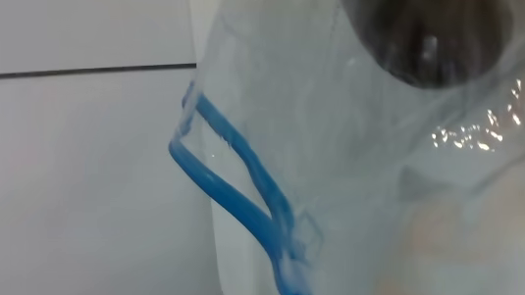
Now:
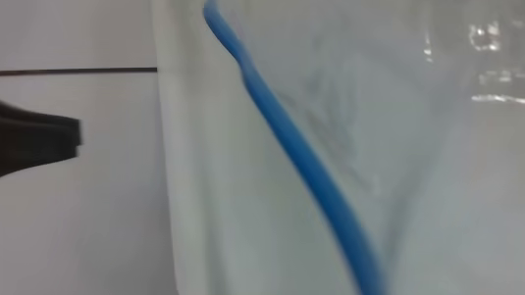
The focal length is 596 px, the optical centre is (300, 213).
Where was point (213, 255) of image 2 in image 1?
[258, 253]
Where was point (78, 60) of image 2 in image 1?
[119, 58]
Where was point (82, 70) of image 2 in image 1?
[123, 68]
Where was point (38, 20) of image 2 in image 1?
[78, 19]
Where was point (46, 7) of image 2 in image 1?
[86, 5]
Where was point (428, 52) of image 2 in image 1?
moved
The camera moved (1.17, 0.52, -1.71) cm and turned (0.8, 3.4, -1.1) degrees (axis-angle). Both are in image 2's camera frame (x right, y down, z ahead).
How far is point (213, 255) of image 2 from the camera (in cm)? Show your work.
Match in image 1: (258, 253)
Lens distortion: small
Corrected for the turn = (258, 253) rotated by (-0.8, -3.4, 1.1) degrees = (221, 260)
Disparity in x = 221 - 213 = 8 px, too small to triangulate
Depth ≈ 64.7 cm
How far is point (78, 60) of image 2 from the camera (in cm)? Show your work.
Match in image 1: (119, 58)
Lens distortion: small
Corrected for the turn = (119, 58) rotated by (-0.8, -3.4, 1.1) degrees = (83, 60)
Disparity in x = 83 - 78 = 5 px, too small to triangulate
Depth ≈ 75.1 cm
